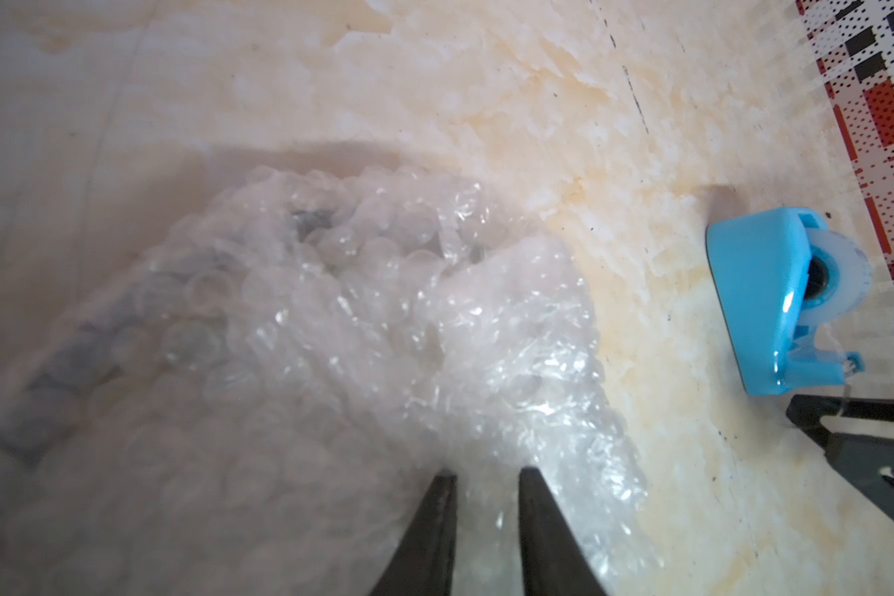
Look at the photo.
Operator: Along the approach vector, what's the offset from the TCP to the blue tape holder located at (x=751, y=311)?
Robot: 11 cm
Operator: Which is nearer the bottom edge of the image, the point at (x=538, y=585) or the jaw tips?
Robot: the point at (x=538, y=585)
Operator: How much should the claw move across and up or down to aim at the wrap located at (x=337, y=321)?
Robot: left by 3 cm and up by 5 cm
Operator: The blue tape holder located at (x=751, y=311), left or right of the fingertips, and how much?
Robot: right by 16 cm
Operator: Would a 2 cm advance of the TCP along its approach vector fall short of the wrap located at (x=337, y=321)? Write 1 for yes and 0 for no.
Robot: 0
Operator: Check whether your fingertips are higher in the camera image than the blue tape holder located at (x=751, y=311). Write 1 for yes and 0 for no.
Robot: 0
